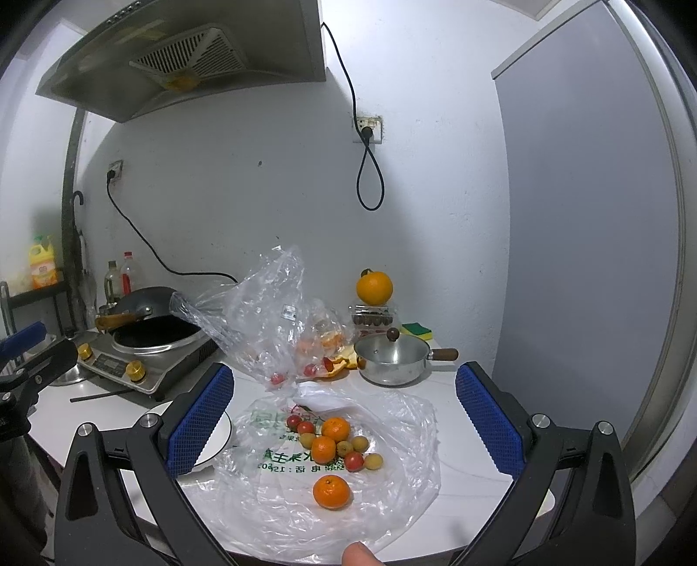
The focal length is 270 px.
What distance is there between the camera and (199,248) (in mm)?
788

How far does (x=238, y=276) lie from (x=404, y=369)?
58.1 cm

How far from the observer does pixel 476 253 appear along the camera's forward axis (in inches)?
31.52

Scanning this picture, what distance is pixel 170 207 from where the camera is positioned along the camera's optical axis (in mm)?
758

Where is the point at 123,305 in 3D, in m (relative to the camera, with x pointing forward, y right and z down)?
(0.538, -0.595, 0.057)

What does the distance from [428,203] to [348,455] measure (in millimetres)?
714

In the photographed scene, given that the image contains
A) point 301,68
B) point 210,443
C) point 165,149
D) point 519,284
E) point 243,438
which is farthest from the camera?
point 165,149

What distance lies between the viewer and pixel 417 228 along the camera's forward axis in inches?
30.92

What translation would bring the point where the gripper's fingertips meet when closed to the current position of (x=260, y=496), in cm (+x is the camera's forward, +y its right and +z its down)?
(11.8, -10.7, 23.3)

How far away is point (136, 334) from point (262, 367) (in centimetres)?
32.7

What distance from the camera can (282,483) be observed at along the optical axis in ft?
0.905

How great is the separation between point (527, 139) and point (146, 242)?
1.203 meters

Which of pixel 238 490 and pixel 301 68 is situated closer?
pixel 238 490

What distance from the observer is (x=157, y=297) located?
594mm

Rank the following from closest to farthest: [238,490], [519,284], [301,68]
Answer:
[238,490]
[519,284]
[301,68]

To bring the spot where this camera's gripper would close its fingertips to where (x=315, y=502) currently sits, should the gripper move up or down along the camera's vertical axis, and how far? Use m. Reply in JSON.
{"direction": "down", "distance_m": 0.233}

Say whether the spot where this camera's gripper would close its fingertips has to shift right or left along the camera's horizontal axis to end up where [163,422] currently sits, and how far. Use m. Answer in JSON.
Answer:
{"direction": "left", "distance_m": 0.060}

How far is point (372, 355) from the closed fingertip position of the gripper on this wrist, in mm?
441

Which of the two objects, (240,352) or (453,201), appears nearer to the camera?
(240,352)

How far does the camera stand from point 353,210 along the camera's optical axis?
0.774m

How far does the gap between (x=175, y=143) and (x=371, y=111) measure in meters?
0.685

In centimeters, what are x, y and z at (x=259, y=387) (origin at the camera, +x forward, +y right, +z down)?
(51.8, -17.9, 21.8)

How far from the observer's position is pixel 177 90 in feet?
1.770

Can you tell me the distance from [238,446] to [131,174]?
1022 mm

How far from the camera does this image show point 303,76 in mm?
664

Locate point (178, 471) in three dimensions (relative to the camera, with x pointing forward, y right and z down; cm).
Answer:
(5.5, -5.1, 5.8)

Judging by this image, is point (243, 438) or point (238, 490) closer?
point (238, 490)
